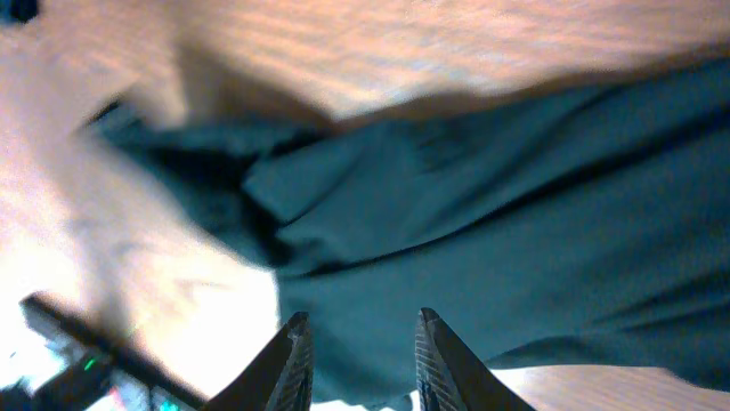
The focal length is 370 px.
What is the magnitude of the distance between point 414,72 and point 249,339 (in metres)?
0.320

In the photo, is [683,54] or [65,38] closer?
[683,54]

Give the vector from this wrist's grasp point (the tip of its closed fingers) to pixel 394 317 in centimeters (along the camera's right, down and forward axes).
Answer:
(2.1, 3.7, 13.9)

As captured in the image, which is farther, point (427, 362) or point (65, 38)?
point (65, 38)

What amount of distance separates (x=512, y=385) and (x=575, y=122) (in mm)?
203

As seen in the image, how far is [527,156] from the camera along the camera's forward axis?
0.192 metres

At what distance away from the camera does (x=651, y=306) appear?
0.185m

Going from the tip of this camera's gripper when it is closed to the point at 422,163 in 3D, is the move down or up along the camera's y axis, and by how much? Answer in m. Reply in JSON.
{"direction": "up", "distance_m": 0.057}

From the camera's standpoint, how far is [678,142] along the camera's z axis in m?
0.171

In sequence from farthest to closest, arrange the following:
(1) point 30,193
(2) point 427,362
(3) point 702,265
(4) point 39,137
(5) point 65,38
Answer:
(1) point 30,193 → (4) point 39,137 → (5) point 65,38 → (3) point 702,265 → (2) point 427,362

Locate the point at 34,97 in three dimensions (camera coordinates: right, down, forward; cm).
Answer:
(-38.2, -12.4, 42.8)

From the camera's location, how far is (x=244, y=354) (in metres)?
0.409

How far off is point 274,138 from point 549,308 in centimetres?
20.9

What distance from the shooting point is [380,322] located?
239mm

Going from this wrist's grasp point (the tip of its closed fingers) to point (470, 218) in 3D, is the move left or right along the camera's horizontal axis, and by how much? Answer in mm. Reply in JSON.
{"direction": "right", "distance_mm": 60}

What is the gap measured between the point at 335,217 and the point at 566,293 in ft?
0.451

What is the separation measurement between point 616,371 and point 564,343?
62 millimetres

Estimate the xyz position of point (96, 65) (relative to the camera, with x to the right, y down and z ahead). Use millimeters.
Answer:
(-265, -138, 366)

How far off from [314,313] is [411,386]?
3.28 inches

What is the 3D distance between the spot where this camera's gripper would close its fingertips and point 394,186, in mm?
131

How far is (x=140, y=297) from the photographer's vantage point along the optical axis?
463mm

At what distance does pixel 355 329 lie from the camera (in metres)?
0.251

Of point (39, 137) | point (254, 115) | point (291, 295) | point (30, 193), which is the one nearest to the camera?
point (291, 295)

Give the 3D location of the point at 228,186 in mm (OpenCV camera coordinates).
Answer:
(-104, -13, 290)

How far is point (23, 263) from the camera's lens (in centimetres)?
57.6

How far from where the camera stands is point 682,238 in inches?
6.65
